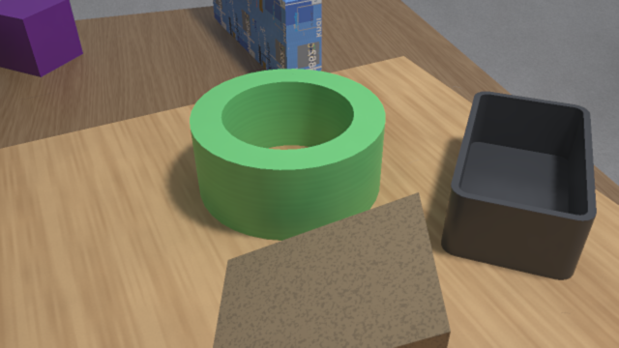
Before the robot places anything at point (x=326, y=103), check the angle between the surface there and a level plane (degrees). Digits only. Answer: 90
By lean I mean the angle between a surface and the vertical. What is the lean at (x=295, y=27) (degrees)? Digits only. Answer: 0
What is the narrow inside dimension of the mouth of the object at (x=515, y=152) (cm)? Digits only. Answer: 6
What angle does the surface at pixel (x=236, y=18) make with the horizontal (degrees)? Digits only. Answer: 90
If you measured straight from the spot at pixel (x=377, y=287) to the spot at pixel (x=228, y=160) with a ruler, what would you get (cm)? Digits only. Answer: 10
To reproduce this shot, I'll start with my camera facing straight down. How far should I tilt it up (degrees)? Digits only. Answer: 53
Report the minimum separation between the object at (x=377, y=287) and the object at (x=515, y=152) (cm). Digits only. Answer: 2
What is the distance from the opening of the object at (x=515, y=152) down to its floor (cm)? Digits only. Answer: 4
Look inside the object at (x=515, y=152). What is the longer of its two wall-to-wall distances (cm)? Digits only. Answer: 11
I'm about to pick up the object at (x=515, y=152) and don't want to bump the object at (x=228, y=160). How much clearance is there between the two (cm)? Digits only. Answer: 4
